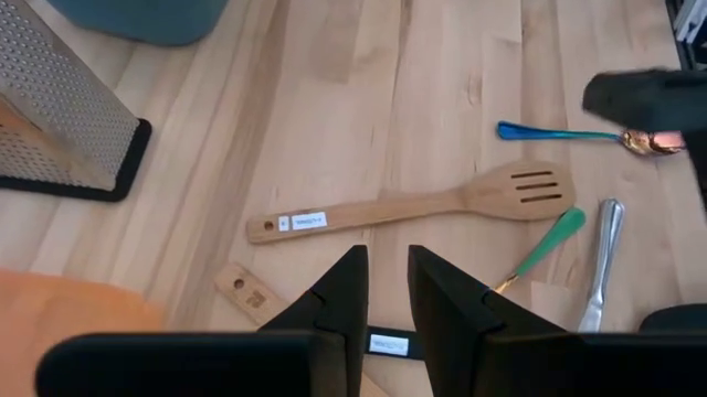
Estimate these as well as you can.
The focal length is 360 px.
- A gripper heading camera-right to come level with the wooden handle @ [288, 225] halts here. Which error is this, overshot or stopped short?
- overshot
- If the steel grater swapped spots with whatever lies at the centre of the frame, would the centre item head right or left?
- left
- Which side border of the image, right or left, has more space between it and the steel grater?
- right
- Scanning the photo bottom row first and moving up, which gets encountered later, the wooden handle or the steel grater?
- the steel grater
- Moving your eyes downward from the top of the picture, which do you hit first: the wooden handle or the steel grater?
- the steel grater
